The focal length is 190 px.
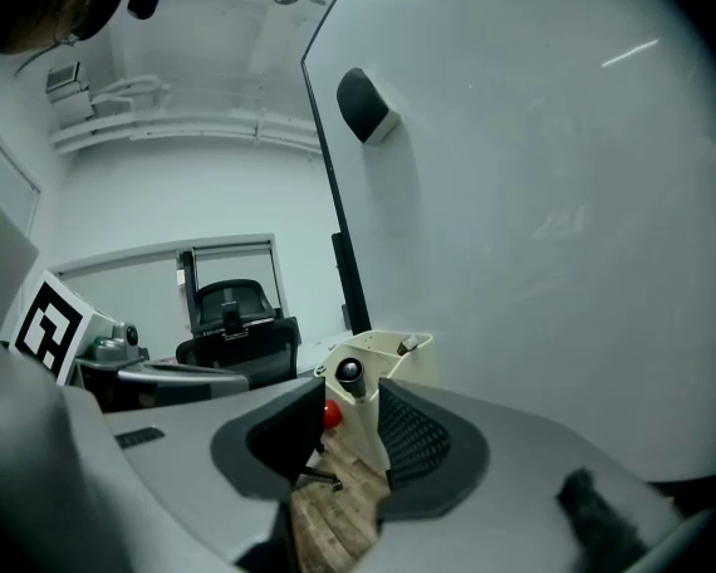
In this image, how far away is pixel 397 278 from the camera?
0.726 ft

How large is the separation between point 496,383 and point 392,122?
278 mm

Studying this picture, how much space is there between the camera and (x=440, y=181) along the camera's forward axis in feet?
0.501

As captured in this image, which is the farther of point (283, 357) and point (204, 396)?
point (283, 357)

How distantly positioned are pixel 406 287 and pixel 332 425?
0.166m

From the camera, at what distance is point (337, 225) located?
2.108m

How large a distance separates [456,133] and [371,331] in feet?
0.830

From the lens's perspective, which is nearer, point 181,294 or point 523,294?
point 523,294

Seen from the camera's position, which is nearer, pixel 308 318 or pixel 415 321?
pixel 415 321

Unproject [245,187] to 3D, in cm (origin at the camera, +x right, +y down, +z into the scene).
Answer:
(-107.8, -96.0, 154.4)

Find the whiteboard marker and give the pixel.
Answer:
(348, 373)

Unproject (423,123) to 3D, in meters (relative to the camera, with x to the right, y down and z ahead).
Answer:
(0.066, -0.158, 0.147)

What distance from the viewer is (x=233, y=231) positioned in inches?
57.12

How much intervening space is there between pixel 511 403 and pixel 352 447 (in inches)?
6.26

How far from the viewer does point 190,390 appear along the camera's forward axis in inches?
3.69

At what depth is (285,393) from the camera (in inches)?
3.10

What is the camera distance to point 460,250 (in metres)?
0.152

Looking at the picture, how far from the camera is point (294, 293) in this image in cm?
171.3
